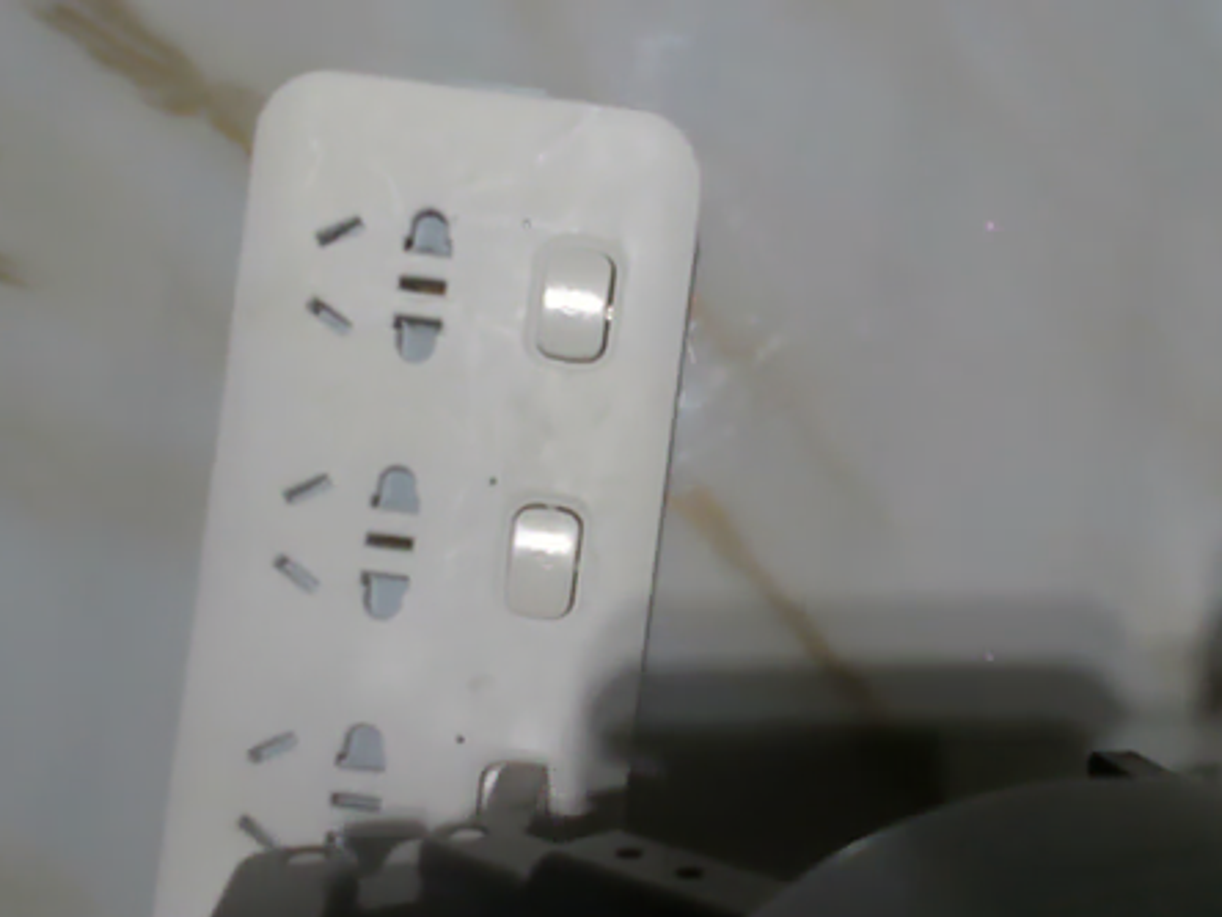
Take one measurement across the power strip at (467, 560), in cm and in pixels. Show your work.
Actual size ≈ 7.2 cm
Endpoints: (208, 526), (650, 584)
Size in the image = sqrt((650 - 208)^2 + (584 - 526)^2) = 446 px
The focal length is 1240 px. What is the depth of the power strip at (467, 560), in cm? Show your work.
Distance from the camera = focal length * actual size / size in the image = 1240 * 7.2 / 446 = 20.0 cm
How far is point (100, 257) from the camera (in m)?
0.231
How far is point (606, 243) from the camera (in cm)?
20.2
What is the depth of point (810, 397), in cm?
23.1
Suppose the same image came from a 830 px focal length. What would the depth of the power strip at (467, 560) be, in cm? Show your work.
Distance from the camera = focal length * actual size / size in the image = 830 * 7.2 / 446 = 13.4 cm
